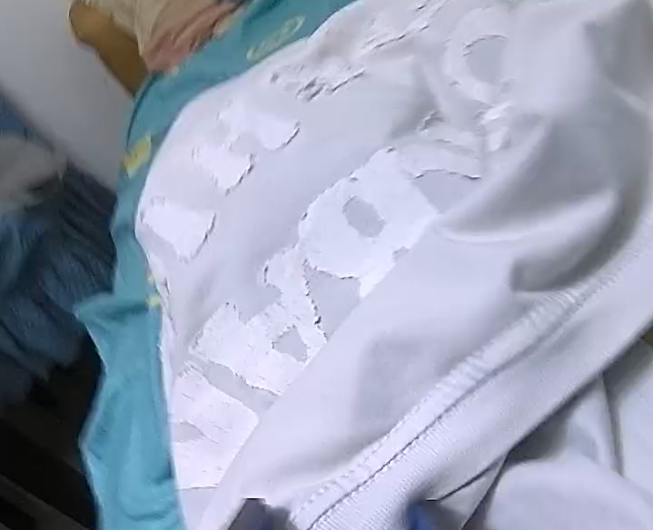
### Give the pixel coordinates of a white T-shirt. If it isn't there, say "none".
<426, 230>

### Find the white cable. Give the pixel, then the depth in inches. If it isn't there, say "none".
none

